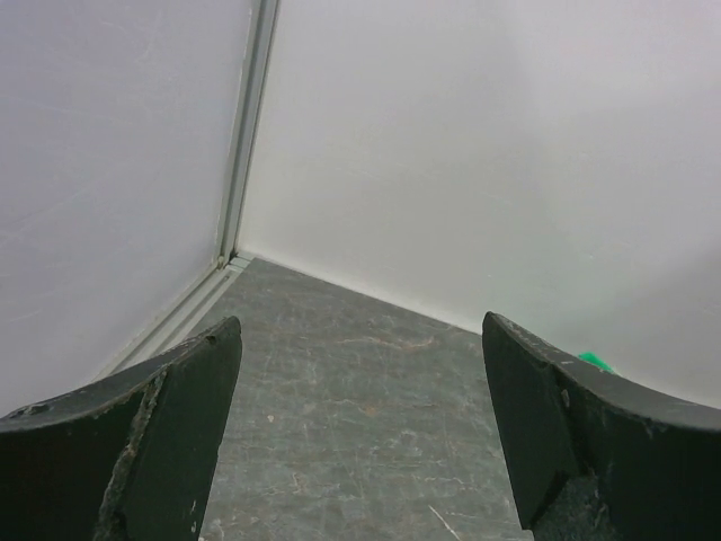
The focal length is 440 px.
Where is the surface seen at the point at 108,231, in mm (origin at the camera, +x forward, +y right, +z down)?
(472, -279, -43)

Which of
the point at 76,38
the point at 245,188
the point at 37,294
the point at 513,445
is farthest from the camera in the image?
the point at 245,188

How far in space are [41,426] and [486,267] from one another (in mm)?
761

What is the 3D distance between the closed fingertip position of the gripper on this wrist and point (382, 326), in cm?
58.7

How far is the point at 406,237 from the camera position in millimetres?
775

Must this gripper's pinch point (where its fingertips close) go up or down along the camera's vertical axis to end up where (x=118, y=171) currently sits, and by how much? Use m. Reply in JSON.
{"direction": "up", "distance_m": 0.123}

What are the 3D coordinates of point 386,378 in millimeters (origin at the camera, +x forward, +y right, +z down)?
(628, 28, 151)

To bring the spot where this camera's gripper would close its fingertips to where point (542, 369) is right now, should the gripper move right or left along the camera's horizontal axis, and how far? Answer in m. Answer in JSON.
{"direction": "right", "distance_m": 0.042}

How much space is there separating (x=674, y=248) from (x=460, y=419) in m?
0.460

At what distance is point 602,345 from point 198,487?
84.9cm

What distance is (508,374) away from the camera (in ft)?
0.407

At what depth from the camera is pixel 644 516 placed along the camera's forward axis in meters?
0.067

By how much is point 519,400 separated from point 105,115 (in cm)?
44.6

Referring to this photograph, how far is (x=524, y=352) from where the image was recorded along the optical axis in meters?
0.112

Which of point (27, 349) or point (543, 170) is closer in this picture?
point (27, 349)

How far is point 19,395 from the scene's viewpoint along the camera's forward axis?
41.7 cm

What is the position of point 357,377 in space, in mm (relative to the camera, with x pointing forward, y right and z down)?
(614, -13, 146)

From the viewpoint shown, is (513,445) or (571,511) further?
(513,445)

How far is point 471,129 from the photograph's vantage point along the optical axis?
68.2cm

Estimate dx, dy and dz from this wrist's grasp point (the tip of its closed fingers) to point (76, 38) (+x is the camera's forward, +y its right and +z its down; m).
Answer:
(0.197, -0.229, -0.204)

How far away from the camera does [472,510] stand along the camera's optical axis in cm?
48.7

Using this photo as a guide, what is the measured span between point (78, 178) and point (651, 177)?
0.756 metres

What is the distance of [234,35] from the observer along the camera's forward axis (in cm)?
60.1

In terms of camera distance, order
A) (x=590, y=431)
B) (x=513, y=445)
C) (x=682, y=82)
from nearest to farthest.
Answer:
(x=590, y=431), (x=513, y=445), (x=682, y=82)

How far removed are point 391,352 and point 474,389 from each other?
0.450 ft

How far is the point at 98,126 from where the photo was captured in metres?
0.402

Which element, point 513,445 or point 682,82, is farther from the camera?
point 682,82
